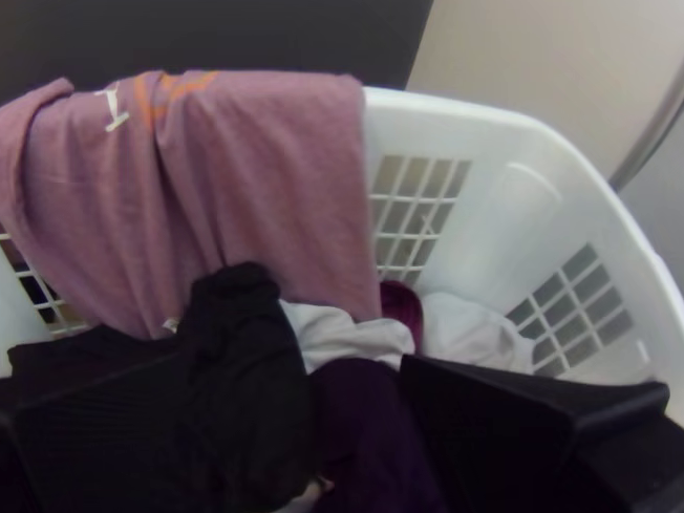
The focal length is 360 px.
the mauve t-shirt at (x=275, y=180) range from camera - 200 mm
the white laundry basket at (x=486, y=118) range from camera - 234 mm
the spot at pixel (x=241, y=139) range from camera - 178 mm
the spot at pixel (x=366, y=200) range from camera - 226 mm
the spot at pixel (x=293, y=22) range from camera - 598 mm
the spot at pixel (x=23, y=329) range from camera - 207 mm
